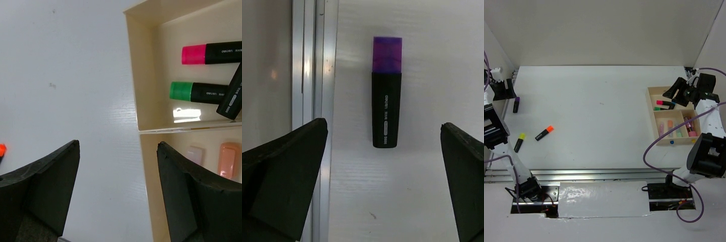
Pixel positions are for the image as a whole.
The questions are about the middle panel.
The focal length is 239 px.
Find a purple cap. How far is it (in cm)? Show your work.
Pixel: (387, 55)
Opposite edges: (386, 73), (387, 38)
Apparent size = sqrt((387 - 386)**2 + (73 - 38)**2) = 35 px
Actual size ~ 3.1 cm
Depth = focal length * actual size / apparent size = 239 * 3.1 / 35 = 21.2 cm
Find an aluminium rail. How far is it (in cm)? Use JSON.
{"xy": [313, 42], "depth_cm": 22.0}
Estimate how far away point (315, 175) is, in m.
0.131
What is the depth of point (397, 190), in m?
0.252
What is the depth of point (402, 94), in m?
0.234
